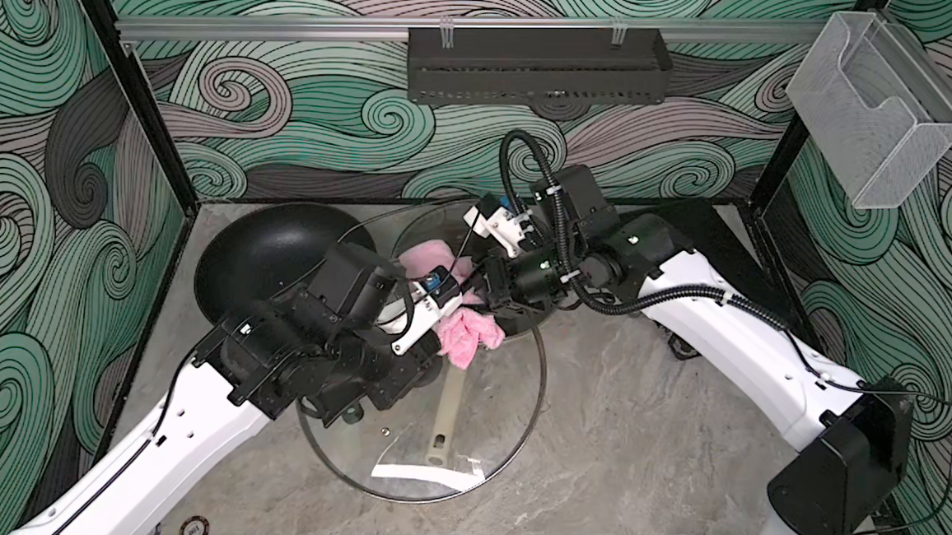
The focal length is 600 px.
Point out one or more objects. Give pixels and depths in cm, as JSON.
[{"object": "red poker chip", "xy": [193, 530], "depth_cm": 82.6}]
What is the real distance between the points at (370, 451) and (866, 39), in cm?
96.5
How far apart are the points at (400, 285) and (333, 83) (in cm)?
65.7
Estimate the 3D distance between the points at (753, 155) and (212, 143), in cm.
107.1
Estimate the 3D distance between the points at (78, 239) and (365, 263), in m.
0.652
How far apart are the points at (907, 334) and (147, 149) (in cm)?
130.3
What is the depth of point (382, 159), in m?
1.188
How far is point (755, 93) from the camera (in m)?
1.090
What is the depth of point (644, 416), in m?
0.937
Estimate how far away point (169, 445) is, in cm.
41.9
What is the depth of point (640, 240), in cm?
56.4
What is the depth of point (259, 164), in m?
1.199
